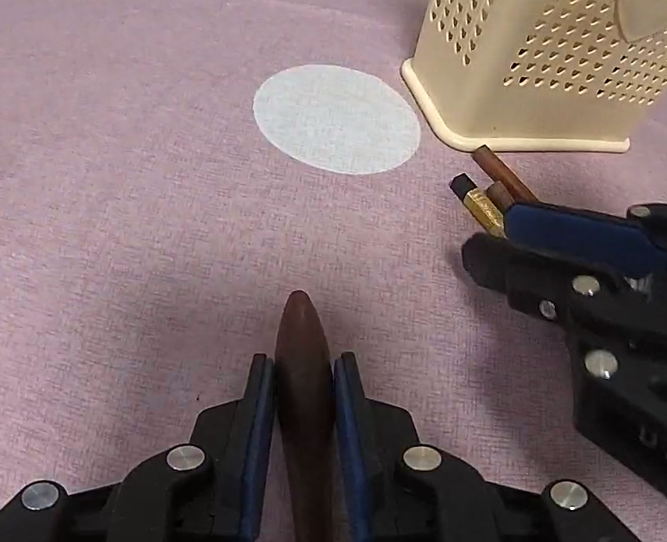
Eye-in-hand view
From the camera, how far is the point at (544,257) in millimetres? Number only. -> 123
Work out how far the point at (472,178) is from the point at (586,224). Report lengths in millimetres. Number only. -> 64
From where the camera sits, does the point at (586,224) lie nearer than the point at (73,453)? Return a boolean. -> False
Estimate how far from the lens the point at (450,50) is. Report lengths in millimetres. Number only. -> 177
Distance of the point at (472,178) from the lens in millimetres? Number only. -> 187
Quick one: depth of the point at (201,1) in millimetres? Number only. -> 220
